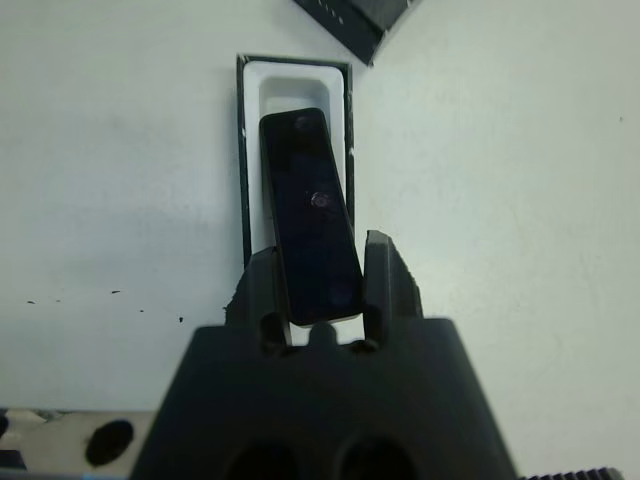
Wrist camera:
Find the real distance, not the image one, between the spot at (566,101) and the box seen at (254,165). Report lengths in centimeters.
Roughly 19.2 centimeters in a straight line.
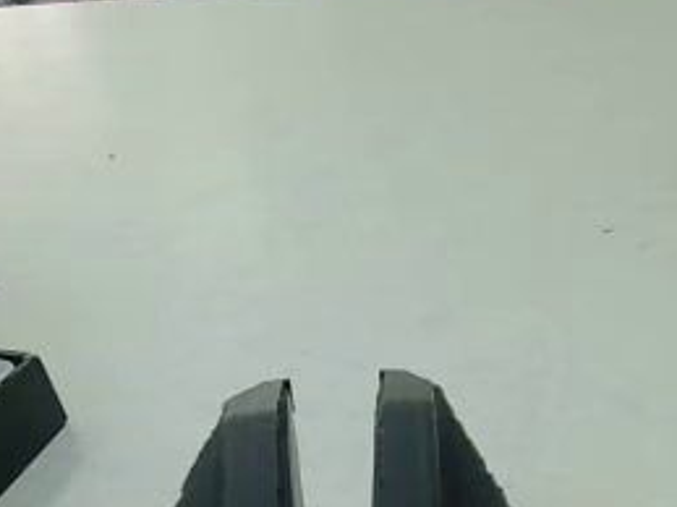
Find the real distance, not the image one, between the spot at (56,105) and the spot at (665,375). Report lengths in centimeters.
Roughly 41.6 centimeters in a straight line.
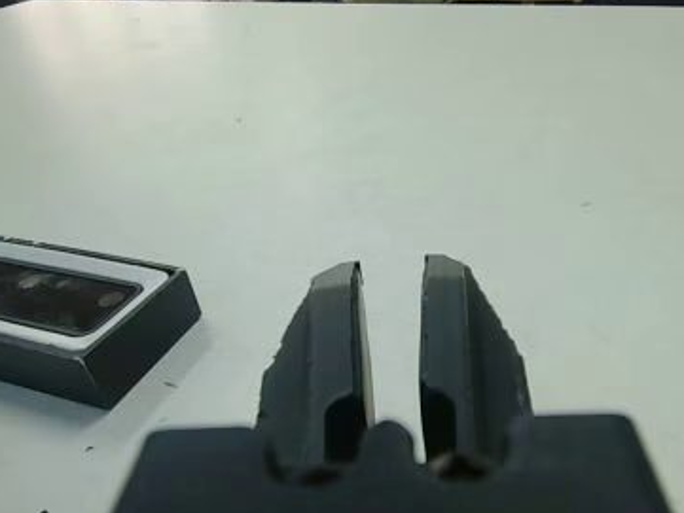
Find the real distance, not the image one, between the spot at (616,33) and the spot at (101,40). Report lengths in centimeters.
Roughly 53.7 centimeters in a straight line.
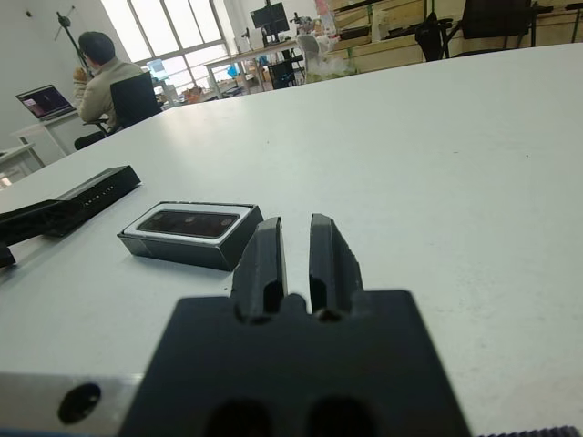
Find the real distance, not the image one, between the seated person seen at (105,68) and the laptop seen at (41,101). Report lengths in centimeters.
Roughly 91.0 centimeters in a straight line.
